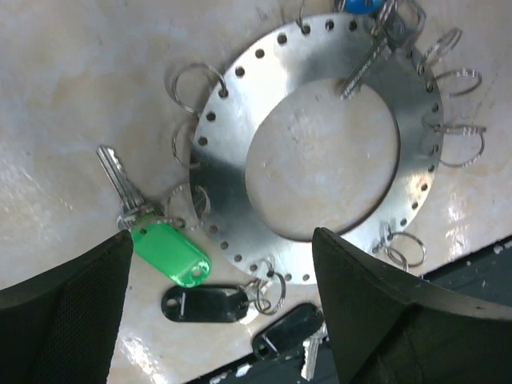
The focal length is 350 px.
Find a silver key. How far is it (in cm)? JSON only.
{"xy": [137, 208], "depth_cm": 16.5}
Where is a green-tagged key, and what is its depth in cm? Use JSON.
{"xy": [162, 246], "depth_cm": 17.0}
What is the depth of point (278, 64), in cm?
15.3
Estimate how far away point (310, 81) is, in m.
0.161
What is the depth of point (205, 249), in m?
0.181
